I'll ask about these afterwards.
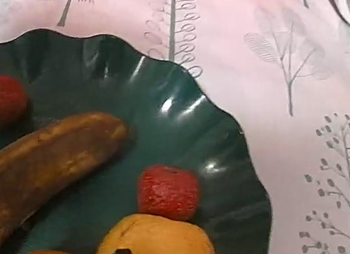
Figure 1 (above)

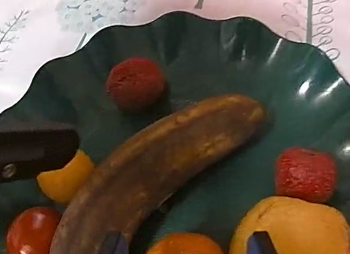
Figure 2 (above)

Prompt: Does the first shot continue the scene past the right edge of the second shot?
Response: yes

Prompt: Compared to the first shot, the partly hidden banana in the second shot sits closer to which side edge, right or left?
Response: right

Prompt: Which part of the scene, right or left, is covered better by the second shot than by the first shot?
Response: left

